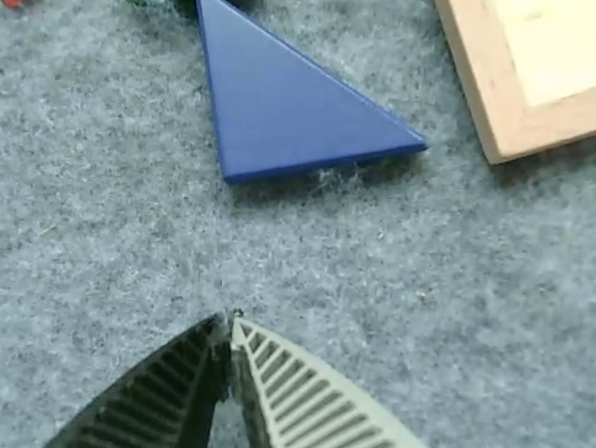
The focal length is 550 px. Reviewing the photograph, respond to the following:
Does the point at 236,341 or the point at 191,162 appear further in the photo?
the point at 191,162

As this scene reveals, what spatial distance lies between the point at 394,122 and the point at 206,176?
46 millimetres

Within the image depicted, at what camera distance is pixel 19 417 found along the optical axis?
0.132m

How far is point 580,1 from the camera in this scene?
0.444ft

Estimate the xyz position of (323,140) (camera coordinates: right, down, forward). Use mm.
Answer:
(6, -19, 127)

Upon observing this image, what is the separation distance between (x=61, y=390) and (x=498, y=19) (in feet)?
0.441

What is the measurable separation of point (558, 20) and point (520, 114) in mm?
27

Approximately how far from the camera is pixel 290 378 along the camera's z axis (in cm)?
10.2

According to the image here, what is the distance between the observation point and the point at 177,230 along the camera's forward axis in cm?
13.5

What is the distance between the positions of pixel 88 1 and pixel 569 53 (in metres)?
0.117

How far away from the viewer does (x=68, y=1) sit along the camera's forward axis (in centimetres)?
14.1

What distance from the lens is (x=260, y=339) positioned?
0.385 ft

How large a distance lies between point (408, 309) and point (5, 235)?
102 millimetres

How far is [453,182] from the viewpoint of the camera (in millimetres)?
135

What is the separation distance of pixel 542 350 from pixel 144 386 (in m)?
0.090

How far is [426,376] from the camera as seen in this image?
13.1 centimetres

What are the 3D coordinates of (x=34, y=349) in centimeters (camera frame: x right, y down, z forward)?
(-6.6, 3.1, 13.4)

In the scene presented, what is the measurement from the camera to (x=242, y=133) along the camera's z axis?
0.127 meters

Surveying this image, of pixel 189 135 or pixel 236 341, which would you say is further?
pixel 189 135

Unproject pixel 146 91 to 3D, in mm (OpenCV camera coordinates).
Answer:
(-38, -33, 139)

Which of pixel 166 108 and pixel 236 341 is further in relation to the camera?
pixel 166 108
